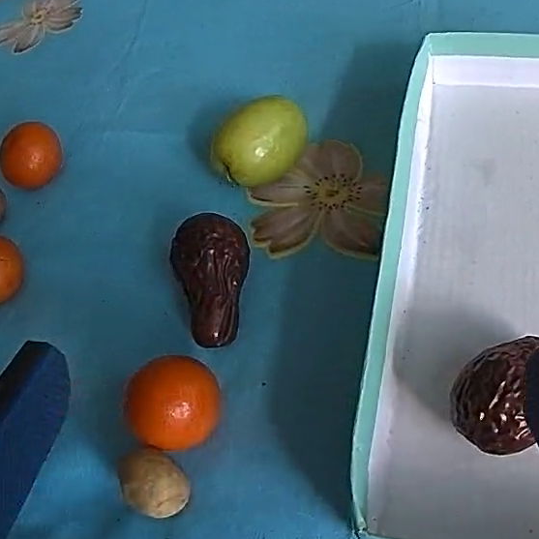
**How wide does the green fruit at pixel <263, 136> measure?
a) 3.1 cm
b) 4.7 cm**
b)

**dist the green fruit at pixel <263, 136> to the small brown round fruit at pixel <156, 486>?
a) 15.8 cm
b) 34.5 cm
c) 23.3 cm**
a)

